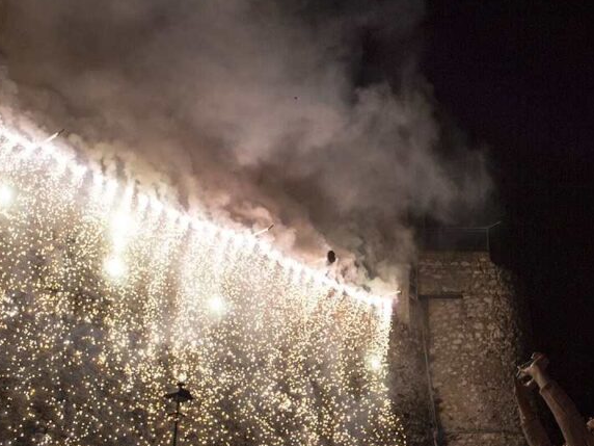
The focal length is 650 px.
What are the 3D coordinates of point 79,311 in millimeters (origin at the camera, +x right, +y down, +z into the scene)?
(-2855, 1160, 9055)

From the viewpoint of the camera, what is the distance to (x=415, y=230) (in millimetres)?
15736

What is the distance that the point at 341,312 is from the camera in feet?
43.1

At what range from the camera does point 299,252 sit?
1344 centimetres

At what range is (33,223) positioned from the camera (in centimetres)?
927

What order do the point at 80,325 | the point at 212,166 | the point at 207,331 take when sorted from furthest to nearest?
the point at 212,166 → the point at 207,331 → the point at 80,325

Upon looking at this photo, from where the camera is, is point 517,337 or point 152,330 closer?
point 152,330

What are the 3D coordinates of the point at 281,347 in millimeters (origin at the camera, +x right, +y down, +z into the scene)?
(-244, 2177, 11604)

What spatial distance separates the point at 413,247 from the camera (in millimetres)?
15265

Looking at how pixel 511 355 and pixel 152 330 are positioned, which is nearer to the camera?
pixel 152 330

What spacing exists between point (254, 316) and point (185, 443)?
291 cm

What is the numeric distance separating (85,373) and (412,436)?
263 inches

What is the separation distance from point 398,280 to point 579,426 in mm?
11837

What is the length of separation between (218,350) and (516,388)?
7.29 meters

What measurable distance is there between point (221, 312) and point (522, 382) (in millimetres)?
7767

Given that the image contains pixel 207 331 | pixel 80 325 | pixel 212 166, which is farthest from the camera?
pixel 212 166

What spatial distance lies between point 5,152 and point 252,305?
4.59 m

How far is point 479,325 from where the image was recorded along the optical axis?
14.1 meters

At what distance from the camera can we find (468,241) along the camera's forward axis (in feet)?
52.1

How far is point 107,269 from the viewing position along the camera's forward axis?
9.80m

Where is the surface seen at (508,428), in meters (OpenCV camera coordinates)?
(4.25, 4.14, 12.91)

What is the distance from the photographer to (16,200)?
9232 mm
